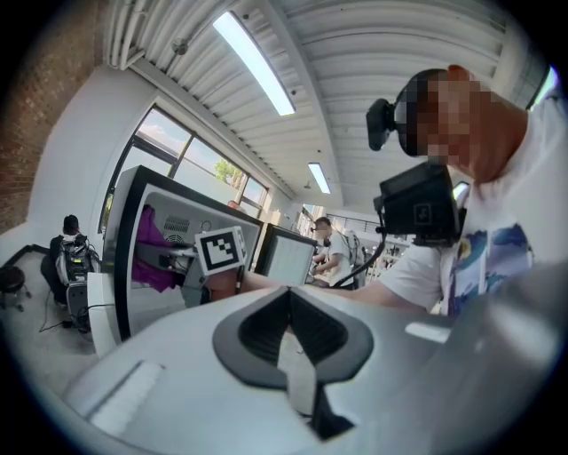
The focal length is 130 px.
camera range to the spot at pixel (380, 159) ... 1.801 meters
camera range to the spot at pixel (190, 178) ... 2.115 meters
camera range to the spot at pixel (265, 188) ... 3.981 meters
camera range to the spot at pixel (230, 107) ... 1.593 meters
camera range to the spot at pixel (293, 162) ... 2.779 meters
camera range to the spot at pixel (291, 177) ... 3.542 meters
